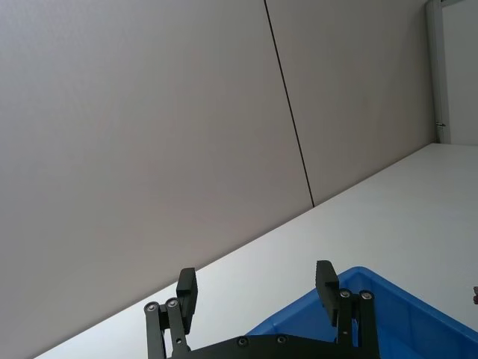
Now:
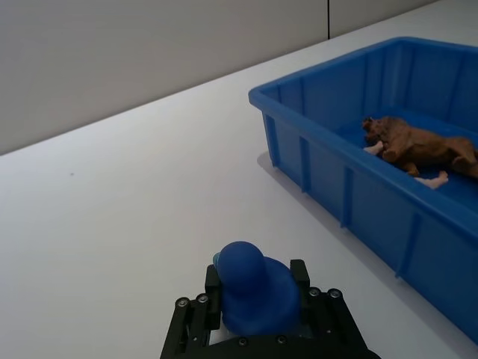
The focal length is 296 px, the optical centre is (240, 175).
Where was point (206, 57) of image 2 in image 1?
[205, 245]
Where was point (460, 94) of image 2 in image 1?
[416, 333]
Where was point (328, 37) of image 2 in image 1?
[313, 205]
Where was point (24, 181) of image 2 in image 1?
out of view
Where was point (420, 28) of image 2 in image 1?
[391, 194]
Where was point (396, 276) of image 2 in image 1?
out of view
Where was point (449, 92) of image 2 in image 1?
[408, 328]
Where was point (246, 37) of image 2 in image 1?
[238, 221]
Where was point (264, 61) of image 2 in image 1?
[258, 236]
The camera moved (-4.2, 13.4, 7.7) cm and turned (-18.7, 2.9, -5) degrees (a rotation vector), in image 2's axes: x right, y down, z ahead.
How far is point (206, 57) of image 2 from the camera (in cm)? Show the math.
Same point in image 1: (205, 245)
Lens distortion: small
With the camera's turn undone = (205, 245) rotated by (18.7, -2.9, 5) degrees = (189, 143)
Shift in y = 143 - 57 = 86 px
Pixels from centre = 143 - 175 = -32 px
Depth = (focal length * move down - pixels from centre * move ahead) / shift = (296 * 13.4 - (-32) * 7.7) / 86 = (3966.4 - (-246.4)) / 86 = 4212.8 / 86 = 49.0 cm
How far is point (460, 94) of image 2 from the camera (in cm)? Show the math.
Same point in image 1: (416, 333)
Lens distortion: small
With the camera's turn undone = (416, 333) rotated by (18.7, -2.9, 5) degrees = (370, 233)
Shift in y = 233 - 94 = 139 px
Pixels from centre = 233 - 175 = 58 px
Depth = (focal length * move down - pixels from centre * move ahead) / shift = (296 * 13.4 - 58 * 7.7) / 139 = (3966.4 - 446.6) / 139 = 3519.8 / 139 = 25.3 cm
